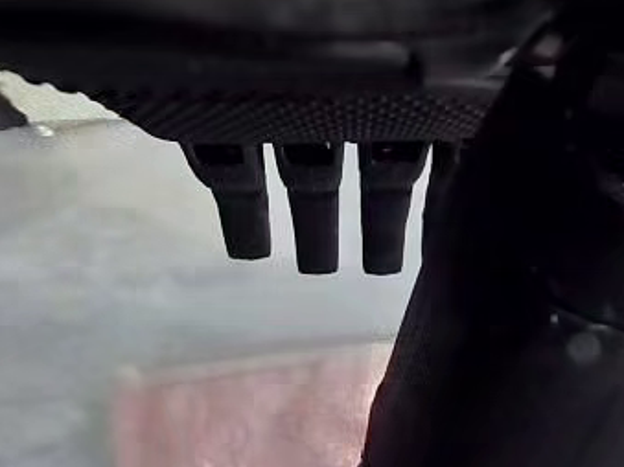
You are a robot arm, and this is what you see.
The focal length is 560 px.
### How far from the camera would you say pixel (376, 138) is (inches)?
3.3in

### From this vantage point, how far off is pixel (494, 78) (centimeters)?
5.4cm

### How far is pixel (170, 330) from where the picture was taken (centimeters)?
32.9cm

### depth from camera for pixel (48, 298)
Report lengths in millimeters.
349mm

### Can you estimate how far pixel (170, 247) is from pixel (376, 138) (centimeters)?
27.9cm

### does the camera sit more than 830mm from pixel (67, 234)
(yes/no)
no

